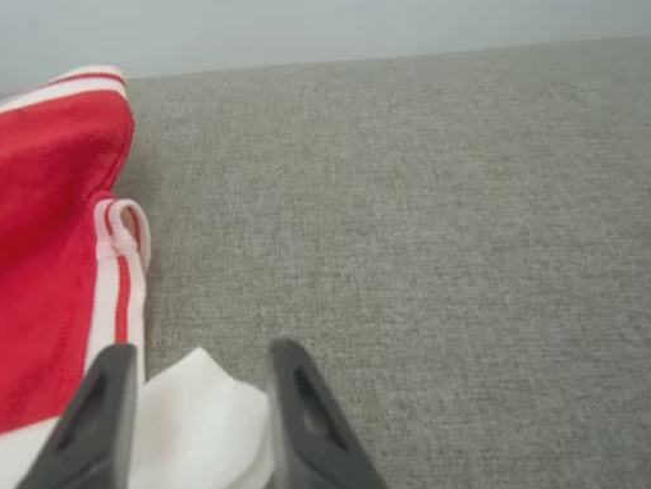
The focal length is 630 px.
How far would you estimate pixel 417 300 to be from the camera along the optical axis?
0.531 feet

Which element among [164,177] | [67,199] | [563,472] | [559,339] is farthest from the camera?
[164,177]

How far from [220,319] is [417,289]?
5.0 centimetres

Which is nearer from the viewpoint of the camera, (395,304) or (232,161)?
(395,304)

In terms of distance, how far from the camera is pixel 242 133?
234mm

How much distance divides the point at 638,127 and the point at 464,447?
0.149 meters

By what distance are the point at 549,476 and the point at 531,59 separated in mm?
210

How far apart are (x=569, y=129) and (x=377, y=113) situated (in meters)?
0.064

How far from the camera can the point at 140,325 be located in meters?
0.154

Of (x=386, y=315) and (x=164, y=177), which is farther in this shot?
(x=164, y=177)

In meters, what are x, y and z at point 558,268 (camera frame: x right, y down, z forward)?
(0.058, 0.007, 0.171)

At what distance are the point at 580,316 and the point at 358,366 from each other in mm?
54

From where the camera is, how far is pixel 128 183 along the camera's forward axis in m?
0.208

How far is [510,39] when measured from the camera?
44.2 cm

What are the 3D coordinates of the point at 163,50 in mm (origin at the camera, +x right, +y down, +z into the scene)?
(-111, -130, 438)

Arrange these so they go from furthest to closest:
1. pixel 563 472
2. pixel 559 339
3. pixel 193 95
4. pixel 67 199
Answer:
pixel 193 95, pixel 67 199, pixel 559 339, pixel 563 472

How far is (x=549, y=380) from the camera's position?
0.470 feet

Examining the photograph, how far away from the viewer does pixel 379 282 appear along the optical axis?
16.7 centimetres

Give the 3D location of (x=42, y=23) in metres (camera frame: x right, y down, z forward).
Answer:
(-0.189, -0.148, 0.422)

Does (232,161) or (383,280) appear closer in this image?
(383,280)

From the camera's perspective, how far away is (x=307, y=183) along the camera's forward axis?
20.4 cm

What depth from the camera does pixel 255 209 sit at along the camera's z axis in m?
0.194

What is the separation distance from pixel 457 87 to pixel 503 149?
54 mm
